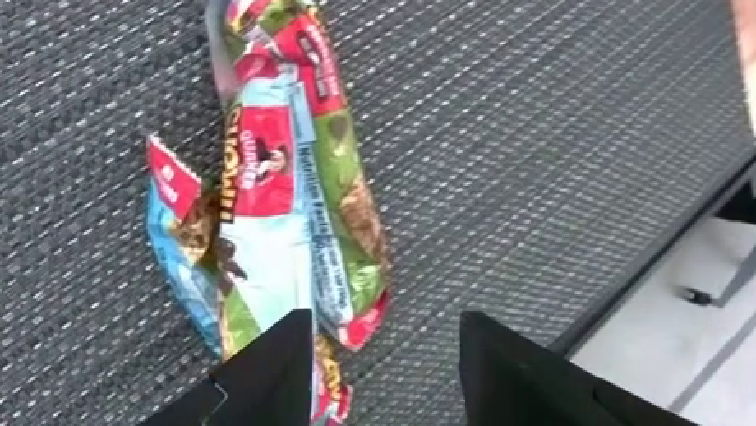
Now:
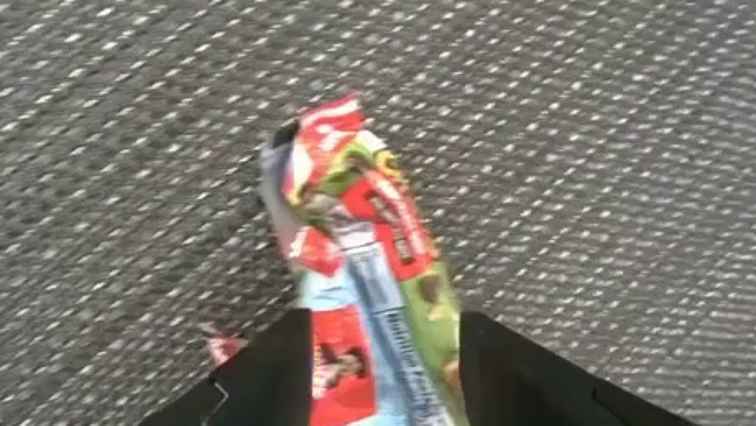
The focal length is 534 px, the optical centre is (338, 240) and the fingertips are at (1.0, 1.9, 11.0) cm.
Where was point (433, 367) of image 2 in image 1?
[331, 199]
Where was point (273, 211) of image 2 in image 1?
[213, 43]
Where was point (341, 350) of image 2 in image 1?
[272, 146]
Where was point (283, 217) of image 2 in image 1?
[220, 52]
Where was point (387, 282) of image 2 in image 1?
[303, 117]
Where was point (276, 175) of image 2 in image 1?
[222, 5]
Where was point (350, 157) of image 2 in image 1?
out of view
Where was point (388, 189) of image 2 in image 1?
[315, 33]
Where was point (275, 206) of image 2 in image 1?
[215, 38]
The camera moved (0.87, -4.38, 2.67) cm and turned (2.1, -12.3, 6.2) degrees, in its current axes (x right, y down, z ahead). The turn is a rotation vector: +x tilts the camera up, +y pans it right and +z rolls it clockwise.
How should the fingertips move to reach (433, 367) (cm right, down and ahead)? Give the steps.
Match in image 1: (331, 199)
Lens distortion: small
With the camera's turn undone = (331, 199) rotated by (-2.1, 12.3, -6.2) degrees = (443, 213)
Shift in y = 213 - 367 = -154 px
Pixels from centre = 213 - 240 = -27 px
Depth = (focal length * move down - pixels from centre * move ahead) / shift = (534 * (-4.38) - (-27) * 2.67) / (-154) = (-2338.92 - (-72.09)) / (-154) = -2266.83 / (-154) = 14.7 cm
Right of the camera = (x - centre x) * depth / focal length = (433 - 338) * 14.7 / 534 = 2.6 cm
Down from the camera = (y - centre y) * depth / focal length = (367 - 240) * 14.7 / 534 = 3.5 cm
Offset = (right, down, depth) - fingertips = (2.6, 3.5, 14.7) - (1.0, 1.9, 11.0) = (1.6, 1.6, 3.7) cm
Would closing now pinch that exact spot? no
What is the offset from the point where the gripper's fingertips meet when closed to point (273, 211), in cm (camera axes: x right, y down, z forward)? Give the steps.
Match in image 1: (213, 43)
Lens distortion: small
With the camera's turn undone = (213, 43) rotated by (-2.1, 12.3, -6.2) degrees = (312, 78)
Shift in y = 78 - 211 = -133 px
Pixels from centre = 78 - 240 = -162 px
Depth = (focal length * move down - pixels from centre * move ahead) / shift = (534 * (-4.38) - (-162) * 2.67) / (-133) = (-2338.92 - (-432.54)) / (-133) = -1906.38 / (-133) = 14.3 cm
Right of the camera = (x - centre x) * depth / focal length = (273 - 338) * 14.3 / 534 = -1.7 cm
Down from the camera = (y - centre y) * depth / focal length = (211 - 240) * 14.3 / 534 = -0.8 cm
Offset = (right, down, depth) - fingertips = (-1.7, -0.8, 14.3) - (1.0, 1.9, 11.0) = (-2.7, -2.7, 3.3) cm
Would closing now pinch that exact spot? no
